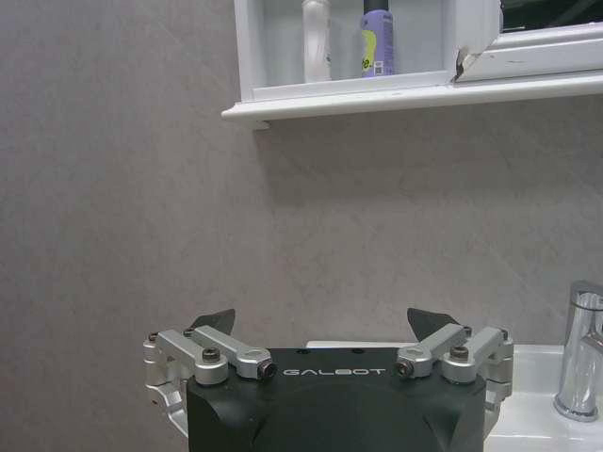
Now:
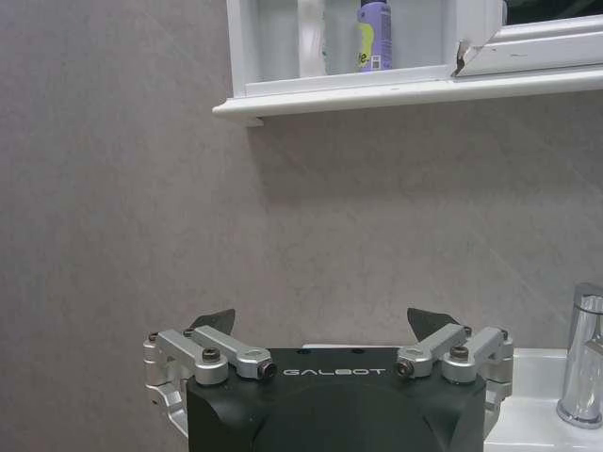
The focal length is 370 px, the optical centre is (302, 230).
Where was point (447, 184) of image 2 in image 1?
[447, 185]
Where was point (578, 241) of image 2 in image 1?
[574, 240]
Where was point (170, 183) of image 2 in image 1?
[178, 184]
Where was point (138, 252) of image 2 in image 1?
[146, 252]
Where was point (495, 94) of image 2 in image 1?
[493, 99]
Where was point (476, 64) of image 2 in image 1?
[475, 70]
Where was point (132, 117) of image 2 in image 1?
[141, 120]
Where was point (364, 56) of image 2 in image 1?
[367, 61]
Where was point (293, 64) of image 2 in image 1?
[298, 70]
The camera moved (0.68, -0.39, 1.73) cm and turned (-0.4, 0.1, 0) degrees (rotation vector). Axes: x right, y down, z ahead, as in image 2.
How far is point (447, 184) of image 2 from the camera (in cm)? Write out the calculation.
Same point in image 1: (447, 185)
Lens distortion: small
Without the rotation = (447, 185) rotated by (0.4, -0.1, 0) degrees = (446, 182)
Shift in y = 182 - 184 = -2 px, too small to triangulate
Estimated depth ~ 54.0 cm
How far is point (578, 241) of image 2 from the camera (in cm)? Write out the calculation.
Same point in image 1: (574, 240)
Lens distortion: small
Without the rotation = (574, 240) rotated by (0.4, -0.1, 0) degrees = (573, 237)
Shift in x = 573 - 578 = -5 px, too small to triangulate
Estimated depth ~ 52.2 cm
